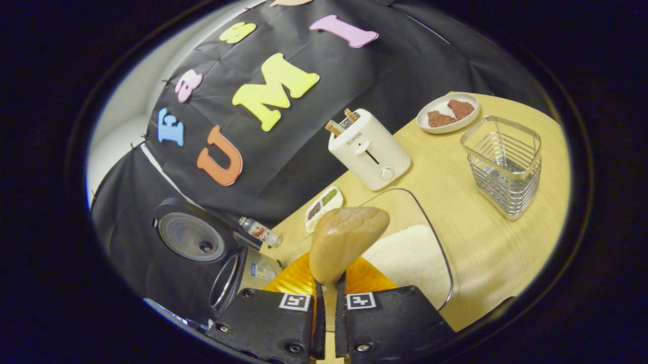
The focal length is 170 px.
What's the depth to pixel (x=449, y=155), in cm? About 26.6 centimeters from the camera.
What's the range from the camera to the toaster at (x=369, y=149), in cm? 29.9 centimeters from the camera.
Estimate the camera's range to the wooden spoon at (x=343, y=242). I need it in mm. Close to 80 millimeters.
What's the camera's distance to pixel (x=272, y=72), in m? It's roughly 0.509 meters from the lens.
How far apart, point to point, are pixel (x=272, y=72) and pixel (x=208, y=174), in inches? Around 26.5 inches, point to point.
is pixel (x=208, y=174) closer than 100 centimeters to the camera Yes
